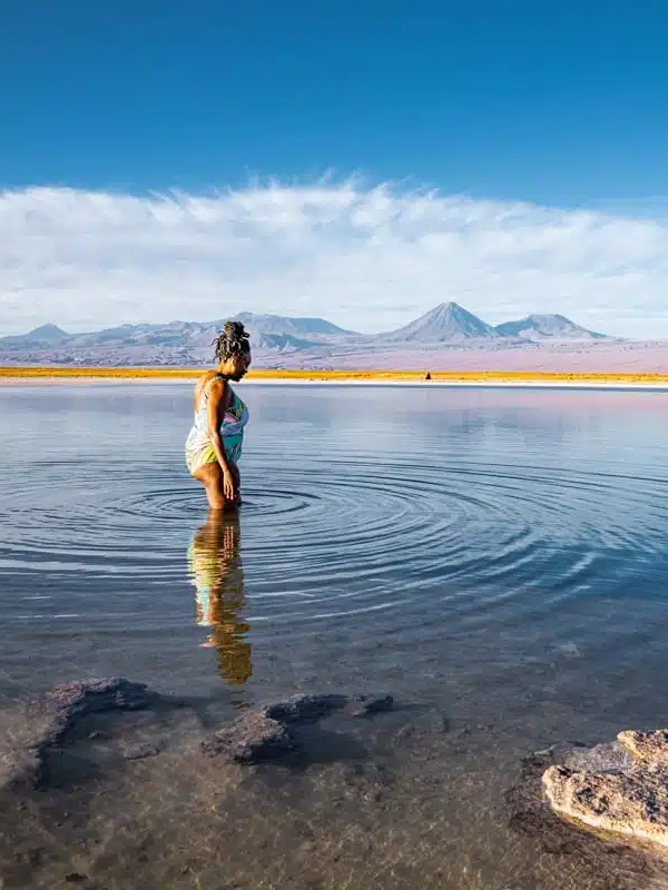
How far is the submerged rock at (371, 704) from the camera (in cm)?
592.2
